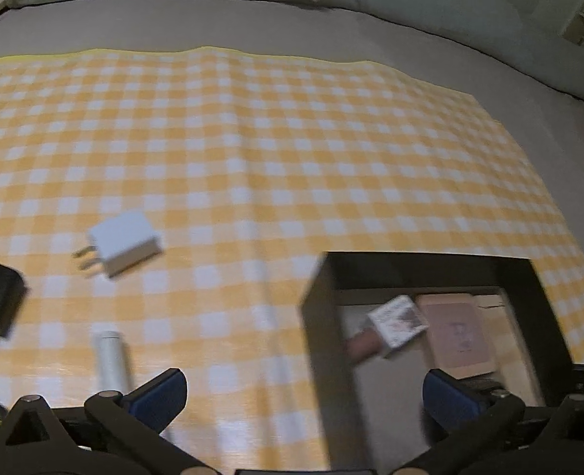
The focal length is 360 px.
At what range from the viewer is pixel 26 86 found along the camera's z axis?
0.343 metres

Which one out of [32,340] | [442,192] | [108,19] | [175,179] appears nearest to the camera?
[32,340]

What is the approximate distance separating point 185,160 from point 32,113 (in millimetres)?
211

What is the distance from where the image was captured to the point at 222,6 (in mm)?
631

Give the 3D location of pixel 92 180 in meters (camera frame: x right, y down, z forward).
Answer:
(-0.182, -0.058, 0.291)

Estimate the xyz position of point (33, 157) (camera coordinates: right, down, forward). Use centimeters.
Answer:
(-25.5, -8.9, 28.4)

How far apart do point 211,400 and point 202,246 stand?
0.397ft

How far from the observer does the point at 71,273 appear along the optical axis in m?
0.232

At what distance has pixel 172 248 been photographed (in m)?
0.272

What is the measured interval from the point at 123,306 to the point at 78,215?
0.097 meters

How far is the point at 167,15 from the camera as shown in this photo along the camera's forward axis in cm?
55.7

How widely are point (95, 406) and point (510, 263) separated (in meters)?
0.304

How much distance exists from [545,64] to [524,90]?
0.994ft

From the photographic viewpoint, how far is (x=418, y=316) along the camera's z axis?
0.253m

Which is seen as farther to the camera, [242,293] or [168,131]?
[168,131]

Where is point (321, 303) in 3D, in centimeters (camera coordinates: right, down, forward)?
(1.8, 4.0, 21.6)

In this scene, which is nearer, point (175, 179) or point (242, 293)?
point (242, 293)

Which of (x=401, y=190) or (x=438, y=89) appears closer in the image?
(x=401, y=190)

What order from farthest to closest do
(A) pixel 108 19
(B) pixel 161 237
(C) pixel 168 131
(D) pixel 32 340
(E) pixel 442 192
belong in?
(A) pixel 108 19 → (E) pixel 442 192 → (C) pixel 168 131 → (B) pixel 161 237 → (D) pixel 32 340

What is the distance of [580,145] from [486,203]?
2.157ft

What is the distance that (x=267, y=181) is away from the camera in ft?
1.106

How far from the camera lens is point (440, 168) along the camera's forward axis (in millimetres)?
418

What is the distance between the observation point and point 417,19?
806mm
